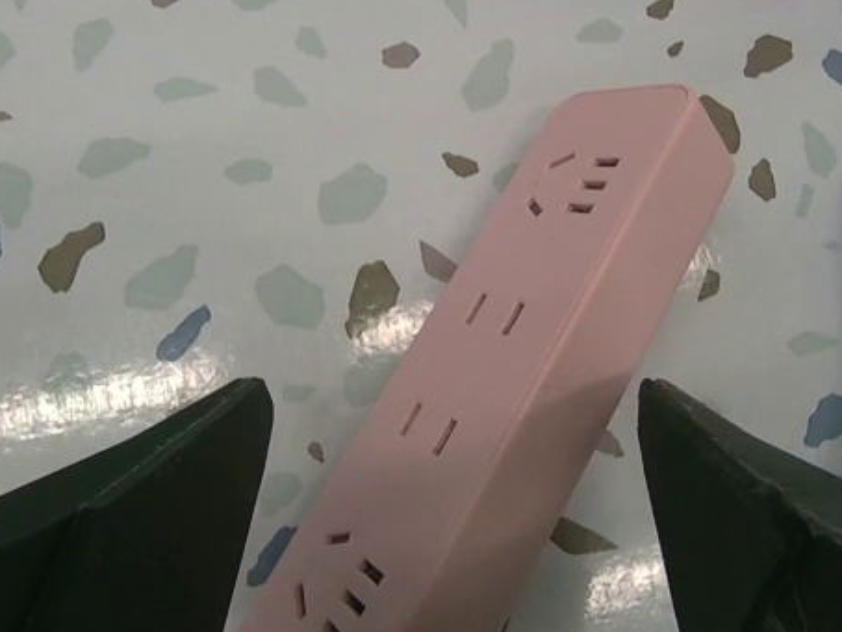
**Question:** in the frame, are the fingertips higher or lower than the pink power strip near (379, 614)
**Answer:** higher

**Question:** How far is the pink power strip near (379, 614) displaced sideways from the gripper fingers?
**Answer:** left 12 mm

